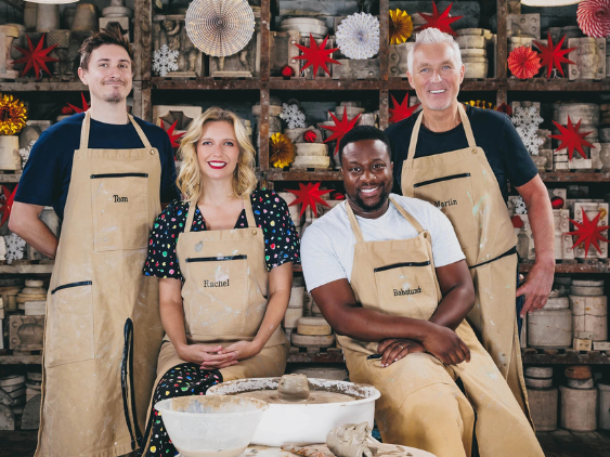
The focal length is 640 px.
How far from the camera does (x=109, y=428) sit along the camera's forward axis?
2686mm

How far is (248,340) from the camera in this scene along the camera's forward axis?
2.56 metres

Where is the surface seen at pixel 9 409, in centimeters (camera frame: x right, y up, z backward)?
(-191, -117, -406)

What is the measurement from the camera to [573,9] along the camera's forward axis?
4.71m

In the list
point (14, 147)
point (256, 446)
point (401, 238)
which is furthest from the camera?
point (14, 147)

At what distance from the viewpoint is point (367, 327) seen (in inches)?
88.5

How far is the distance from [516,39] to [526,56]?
0.14m

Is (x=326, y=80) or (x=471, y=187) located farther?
(x=326, y=80)

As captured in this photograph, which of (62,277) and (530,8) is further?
(530,8)

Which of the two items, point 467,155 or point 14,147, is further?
point 14,147

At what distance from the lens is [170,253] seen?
8.60ft

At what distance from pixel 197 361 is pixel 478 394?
1.01m

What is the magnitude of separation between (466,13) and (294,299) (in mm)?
2436

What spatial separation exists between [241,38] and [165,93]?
774 millimetres

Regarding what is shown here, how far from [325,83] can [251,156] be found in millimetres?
1490

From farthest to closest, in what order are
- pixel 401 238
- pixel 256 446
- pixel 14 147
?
pixel 14 147 > pixel 401 238 > pixel 256 446

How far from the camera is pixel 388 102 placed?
13.7 feet

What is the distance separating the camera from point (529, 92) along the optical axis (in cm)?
450

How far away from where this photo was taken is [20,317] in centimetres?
406

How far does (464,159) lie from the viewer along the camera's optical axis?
2790mm

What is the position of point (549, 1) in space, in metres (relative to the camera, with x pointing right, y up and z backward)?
(1.36, 1.26, -3.63)

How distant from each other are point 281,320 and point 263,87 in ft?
6.43

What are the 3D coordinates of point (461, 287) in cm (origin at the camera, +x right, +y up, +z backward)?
(58, -22, -241)
